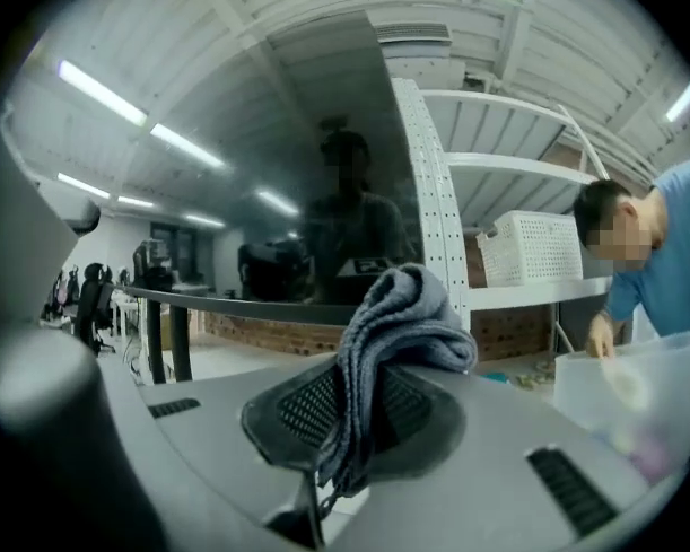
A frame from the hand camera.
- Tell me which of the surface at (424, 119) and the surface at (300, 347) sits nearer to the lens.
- The surface at (424, 119)
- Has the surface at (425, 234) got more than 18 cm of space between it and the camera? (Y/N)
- Y
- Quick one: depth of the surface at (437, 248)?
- 39.4 cm
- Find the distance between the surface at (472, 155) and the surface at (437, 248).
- 35.2 cm
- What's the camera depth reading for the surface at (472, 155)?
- 38.1 cm
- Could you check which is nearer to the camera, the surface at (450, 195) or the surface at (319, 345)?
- The surface at (450, 195)
